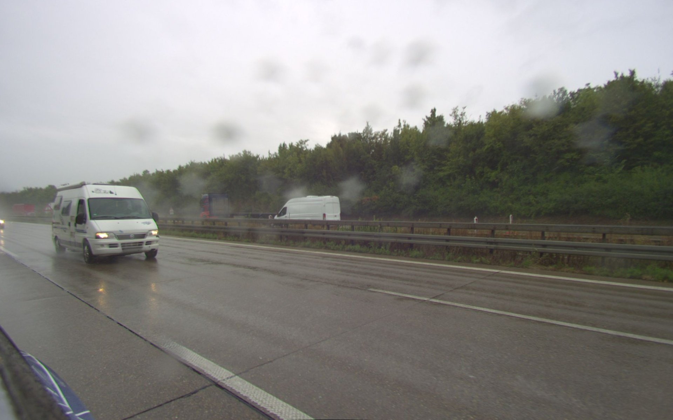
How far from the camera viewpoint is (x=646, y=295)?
25.1 ft

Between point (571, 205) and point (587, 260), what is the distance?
78.4 ft

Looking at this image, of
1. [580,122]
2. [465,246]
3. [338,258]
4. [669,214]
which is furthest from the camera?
[580,122]

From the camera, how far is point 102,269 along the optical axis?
964 cm

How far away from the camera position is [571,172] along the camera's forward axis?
107 ft

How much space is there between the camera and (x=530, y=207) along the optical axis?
105ft

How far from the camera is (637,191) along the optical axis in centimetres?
2630

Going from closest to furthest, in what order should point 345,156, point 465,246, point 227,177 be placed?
point 465,246 < point 345,156 < point 227,177

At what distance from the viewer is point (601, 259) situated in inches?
358

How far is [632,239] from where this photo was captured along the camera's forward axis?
8.83m

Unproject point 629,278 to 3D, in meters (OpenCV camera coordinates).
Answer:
(6.59, 1.50, 7.74)

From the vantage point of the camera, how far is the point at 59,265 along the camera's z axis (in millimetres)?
10701

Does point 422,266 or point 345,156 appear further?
point 345,156

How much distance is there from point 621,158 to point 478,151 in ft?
38.7

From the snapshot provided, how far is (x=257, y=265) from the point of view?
10.2 meters

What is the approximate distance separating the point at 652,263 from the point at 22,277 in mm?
15463

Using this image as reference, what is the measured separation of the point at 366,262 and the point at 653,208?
27106 mm

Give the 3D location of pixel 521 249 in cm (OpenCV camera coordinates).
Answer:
(513, 106, 947)

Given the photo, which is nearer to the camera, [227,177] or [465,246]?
[465,246]

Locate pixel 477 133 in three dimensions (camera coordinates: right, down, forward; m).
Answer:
(15.50, -7.73, 36.93)

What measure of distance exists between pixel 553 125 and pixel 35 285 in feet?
122

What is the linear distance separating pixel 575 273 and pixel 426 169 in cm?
3193
